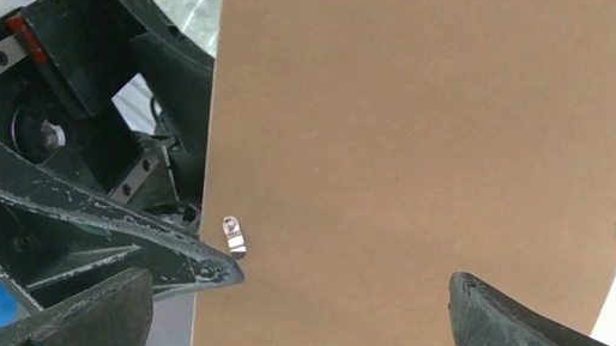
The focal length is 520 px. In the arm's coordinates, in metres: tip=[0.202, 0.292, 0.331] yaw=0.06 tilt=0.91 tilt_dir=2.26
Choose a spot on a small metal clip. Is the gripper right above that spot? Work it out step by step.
Small metal clip: pixel (233, 232)
Spot straight below the gripper: (518, 196)
Offset right in the image ≈ -0.080 m
Offset up in the image ≈ -0.006 m
Image right, in the arm's axes = (cos(yaw), sin(yaw)) = (cos(0.06), sin(0.06)) = (0.998, 0.060)
Image up, in the arm's axes = (-sin(yaw), cos(yaw)) = (-0.060, 0.998)
Move = offset right × image right + offset up × image up = -0.080 × (0.998, 0.060) + (-0.006) × (-0.060, 0.998) = (-0.079, -0.011) m
New position = tip + move = (0.202, 0.292) + (-0.079, -0.011) = (0.123, 0.281) m
Length of the move = √((-0.079)² + (-0.011)²) = 0.080 m
Lined up (within 0.02 m)? 0.080 ≥ 0.02, so no
